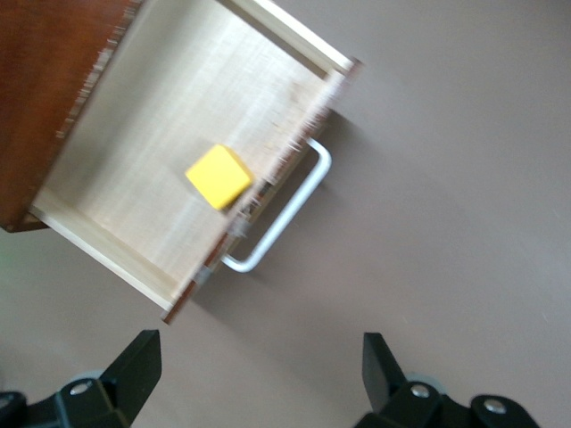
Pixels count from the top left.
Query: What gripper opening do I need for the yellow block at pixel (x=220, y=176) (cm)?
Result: That'd be about 5.4 centimeters.
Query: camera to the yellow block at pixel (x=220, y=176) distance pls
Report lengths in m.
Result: 0.353 meters from the camera.
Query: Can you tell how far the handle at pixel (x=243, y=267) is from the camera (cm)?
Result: The depth is 38.3 centimeters.
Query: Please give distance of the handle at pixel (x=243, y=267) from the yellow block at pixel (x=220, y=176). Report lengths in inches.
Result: I get 4.1 inches.
